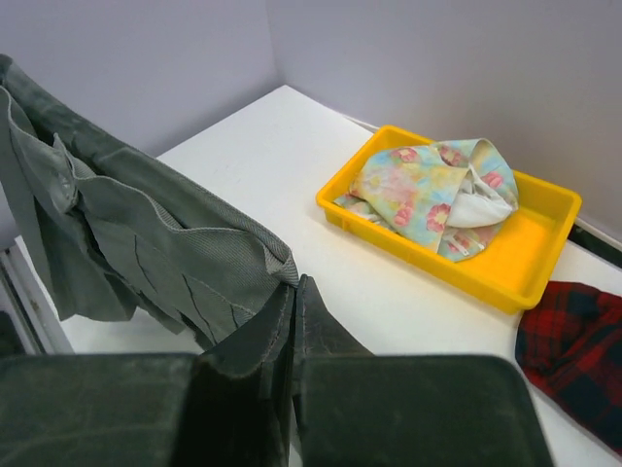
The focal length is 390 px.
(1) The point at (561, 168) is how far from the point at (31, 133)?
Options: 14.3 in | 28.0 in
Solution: 28.0 in
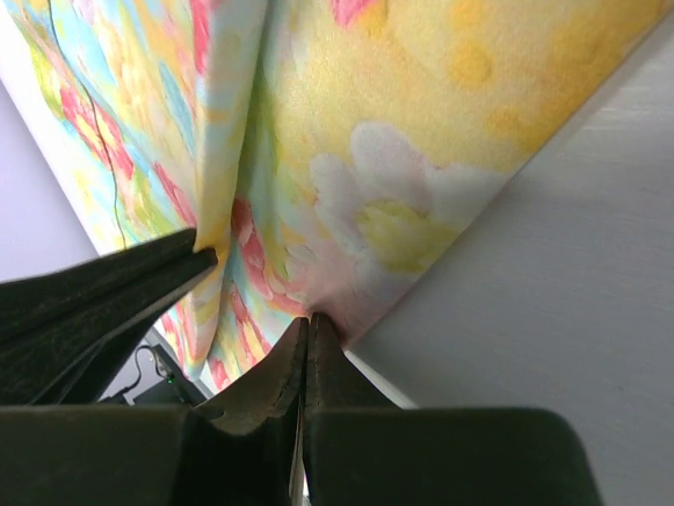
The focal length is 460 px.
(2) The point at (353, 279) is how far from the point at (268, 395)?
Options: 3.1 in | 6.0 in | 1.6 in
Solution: 1.6 in
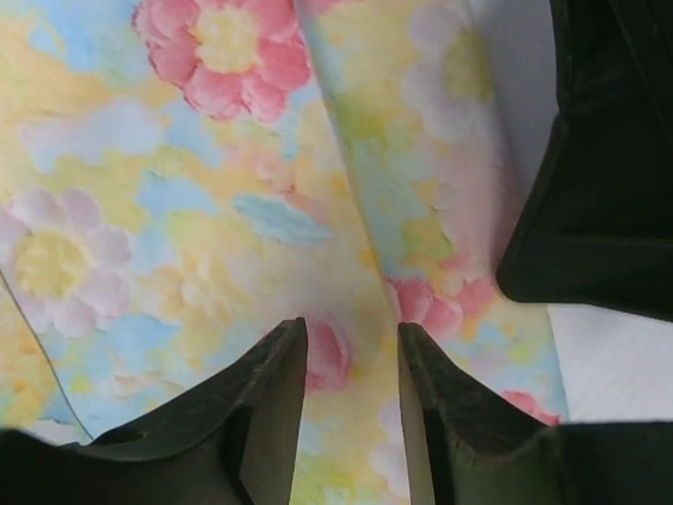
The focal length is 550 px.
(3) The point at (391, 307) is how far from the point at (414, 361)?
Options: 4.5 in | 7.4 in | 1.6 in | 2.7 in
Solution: 2.7 in
